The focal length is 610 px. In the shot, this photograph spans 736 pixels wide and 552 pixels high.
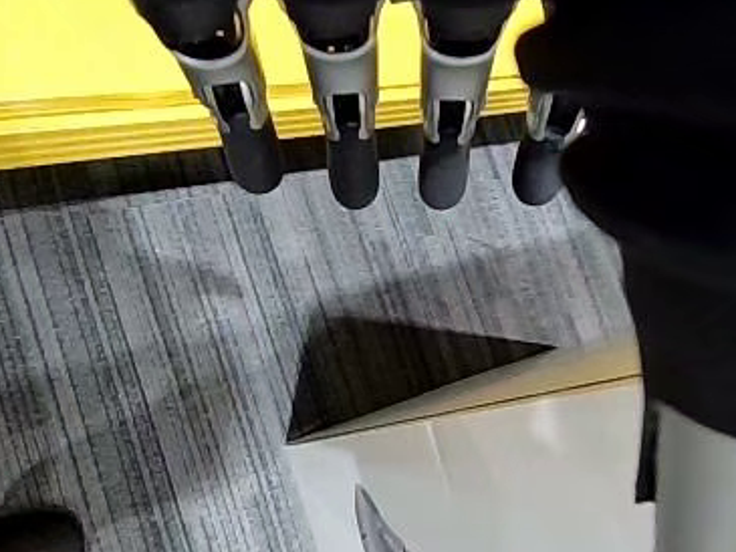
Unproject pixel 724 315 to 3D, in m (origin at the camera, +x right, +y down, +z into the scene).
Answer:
(0.035, 0.004, 0.057)

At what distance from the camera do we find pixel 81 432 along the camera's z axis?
541 mm

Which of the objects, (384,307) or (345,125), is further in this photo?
(384,307)

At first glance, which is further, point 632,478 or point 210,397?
point 210,397

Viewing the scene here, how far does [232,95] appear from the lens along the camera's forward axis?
14.3 centimetres

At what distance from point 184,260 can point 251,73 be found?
0.49 metres

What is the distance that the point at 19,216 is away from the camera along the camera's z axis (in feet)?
1.90

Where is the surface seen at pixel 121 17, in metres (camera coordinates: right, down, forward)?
(-0.158, -0.166, 0.438)

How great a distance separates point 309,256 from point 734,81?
1.917ft

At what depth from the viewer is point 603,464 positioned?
173 millimetres

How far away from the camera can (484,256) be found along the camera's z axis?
2.231 feet

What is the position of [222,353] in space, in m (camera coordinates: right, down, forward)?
(-0.135, 0.075, 0.583)

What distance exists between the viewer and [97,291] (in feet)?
1.90

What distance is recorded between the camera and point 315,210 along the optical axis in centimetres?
64.5

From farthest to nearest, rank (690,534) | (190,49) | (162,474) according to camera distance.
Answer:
(162,474) → (190,49) → (690,534)

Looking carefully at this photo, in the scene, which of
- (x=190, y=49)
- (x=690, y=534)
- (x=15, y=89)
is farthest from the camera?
(x=15, y=89)

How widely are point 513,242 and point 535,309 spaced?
0.266ft

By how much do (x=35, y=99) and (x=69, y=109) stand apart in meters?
0.02

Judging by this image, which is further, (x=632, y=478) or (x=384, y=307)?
(x=384, y=307)

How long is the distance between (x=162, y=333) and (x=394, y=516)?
326mm

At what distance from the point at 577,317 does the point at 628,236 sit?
0.66 m

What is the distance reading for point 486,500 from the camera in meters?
0.24

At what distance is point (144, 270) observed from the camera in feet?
1.95
